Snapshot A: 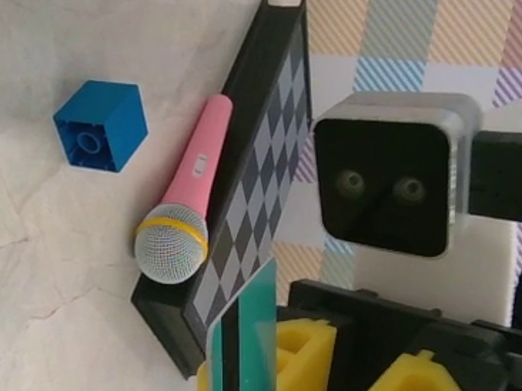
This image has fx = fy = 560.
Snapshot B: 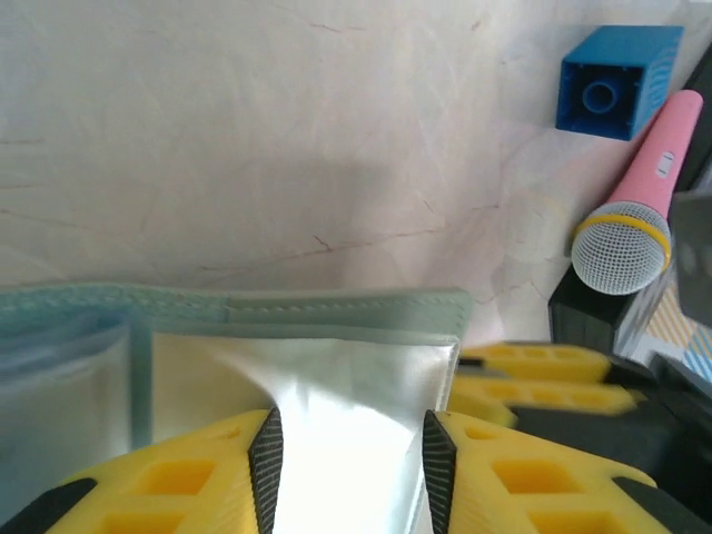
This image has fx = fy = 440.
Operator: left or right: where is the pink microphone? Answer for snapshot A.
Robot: left
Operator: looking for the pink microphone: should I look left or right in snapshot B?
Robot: right
